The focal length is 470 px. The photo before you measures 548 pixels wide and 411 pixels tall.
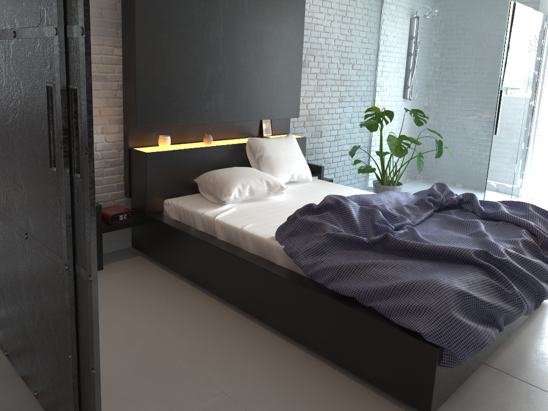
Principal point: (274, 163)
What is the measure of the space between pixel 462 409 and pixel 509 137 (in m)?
3.75

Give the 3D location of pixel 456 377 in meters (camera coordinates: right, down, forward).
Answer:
(0.78, 0.91, 2.01)

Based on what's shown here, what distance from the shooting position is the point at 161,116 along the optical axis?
11.1 feet

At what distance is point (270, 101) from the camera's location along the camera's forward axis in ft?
13.5

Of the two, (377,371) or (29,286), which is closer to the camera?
(29,286)

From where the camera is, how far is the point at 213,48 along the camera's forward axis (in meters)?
3.59

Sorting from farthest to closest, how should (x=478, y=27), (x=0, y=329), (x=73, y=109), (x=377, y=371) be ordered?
(x=478, y=27)
(x=0, y=329)
(x=377, y=371)
(x=73, y=109)

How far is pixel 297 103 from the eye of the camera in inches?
172

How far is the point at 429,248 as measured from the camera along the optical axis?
7.24ft

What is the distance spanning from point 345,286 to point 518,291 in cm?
76

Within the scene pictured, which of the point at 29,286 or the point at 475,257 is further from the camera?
the point at 475,257

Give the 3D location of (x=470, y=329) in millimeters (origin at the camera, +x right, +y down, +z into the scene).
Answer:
(770, 654, 1856)

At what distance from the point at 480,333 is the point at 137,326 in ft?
5.47

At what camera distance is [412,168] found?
5335 mm

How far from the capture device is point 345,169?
17.8 ft

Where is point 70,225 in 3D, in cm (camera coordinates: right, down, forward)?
(-65, 20, 151)

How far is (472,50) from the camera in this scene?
473 centimetres

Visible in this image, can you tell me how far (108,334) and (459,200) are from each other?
7.19ft

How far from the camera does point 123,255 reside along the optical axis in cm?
342

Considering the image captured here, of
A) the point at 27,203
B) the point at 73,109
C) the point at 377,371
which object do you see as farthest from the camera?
the point at 377,371

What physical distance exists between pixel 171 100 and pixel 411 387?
7.86ft

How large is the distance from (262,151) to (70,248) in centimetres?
233

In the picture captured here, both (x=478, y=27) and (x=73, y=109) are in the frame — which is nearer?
(x=73, y=109)
